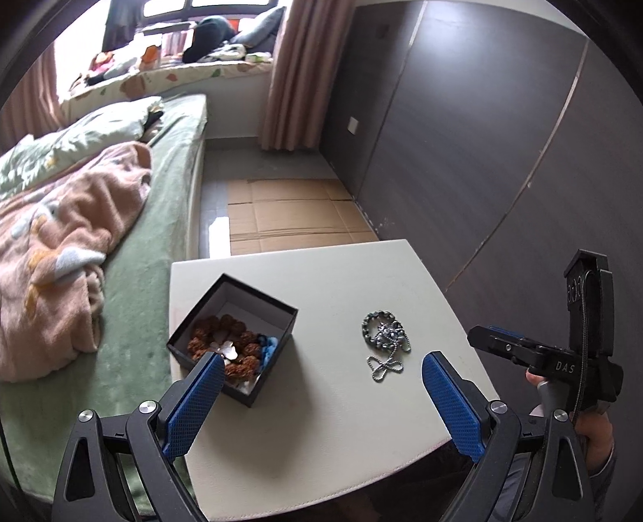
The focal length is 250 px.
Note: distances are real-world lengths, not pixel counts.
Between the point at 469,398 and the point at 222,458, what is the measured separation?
25.6 centimetres

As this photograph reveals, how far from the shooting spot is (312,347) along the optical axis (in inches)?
12.35

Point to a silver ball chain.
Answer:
(384, 339)

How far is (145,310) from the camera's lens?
11.33 inches

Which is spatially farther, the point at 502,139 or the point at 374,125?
the point at 374,125

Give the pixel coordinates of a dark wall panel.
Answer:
[485,160]

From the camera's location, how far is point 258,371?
24.7cm

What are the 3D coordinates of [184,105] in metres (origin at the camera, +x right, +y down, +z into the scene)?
(-0.685, -0.808, 0.964)

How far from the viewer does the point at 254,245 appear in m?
1.029

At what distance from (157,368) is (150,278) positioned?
0.147 m

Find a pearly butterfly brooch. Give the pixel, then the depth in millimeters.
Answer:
(226, 347), 261 millimeters

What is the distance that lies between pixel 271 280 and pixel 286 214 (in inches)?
34.68

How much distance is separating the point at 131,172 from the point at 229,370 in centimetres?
50.2

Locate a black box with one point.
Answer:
[275, 345]

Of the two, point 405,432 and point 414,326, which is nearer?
point 405,432

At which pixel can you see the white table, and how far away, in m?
(320, 428), 0.241 m

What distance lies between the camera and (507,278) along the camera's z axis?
585 millimetres

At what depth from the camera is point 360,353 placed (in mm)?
321

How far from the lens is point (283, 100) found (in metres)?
1.325

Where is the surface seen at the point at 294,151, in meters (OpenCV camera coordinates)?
(-0.195, -0.811, 1.737)

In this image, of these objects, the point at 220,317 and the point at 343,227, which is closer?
the point at 220,317

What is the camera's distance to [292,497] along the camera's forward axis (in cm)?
17.5

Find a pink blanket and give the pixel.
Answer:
(53,251)
